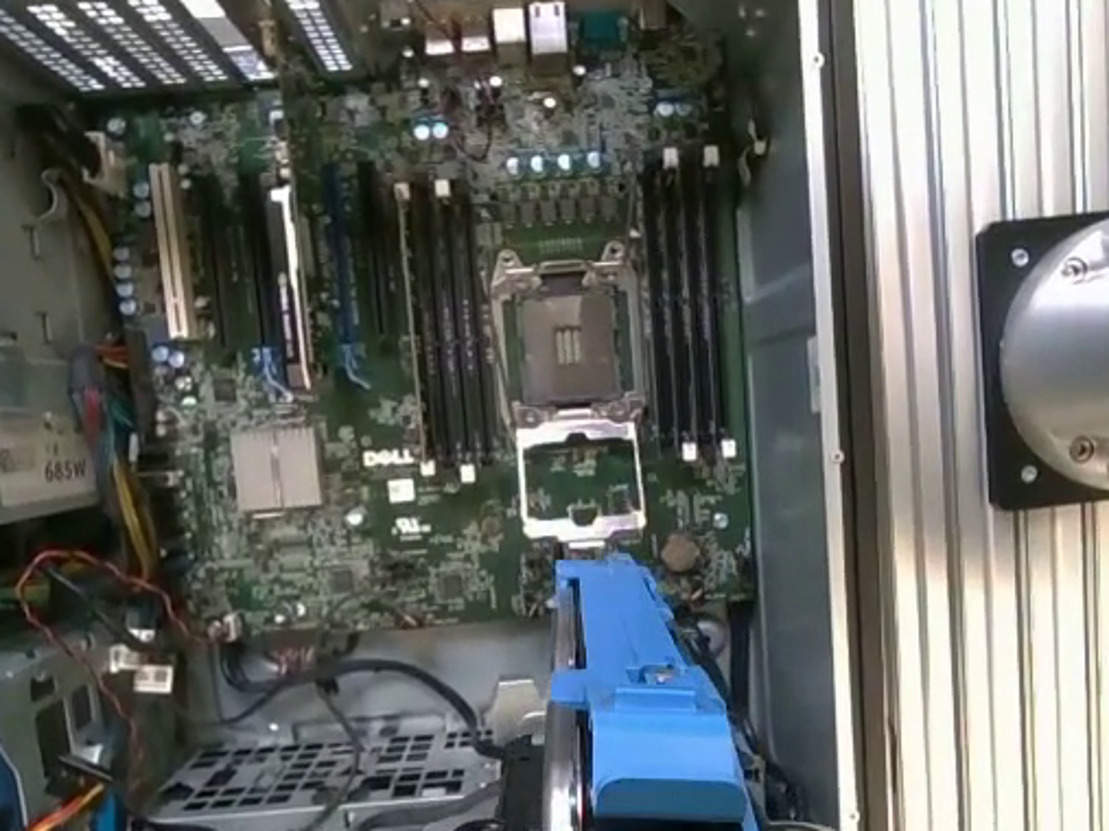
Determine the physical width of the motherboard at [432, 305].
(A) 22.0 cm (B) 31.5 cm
B
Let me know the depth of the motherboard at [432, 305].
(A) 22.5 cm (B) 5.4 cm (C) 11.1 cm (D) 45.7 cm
D
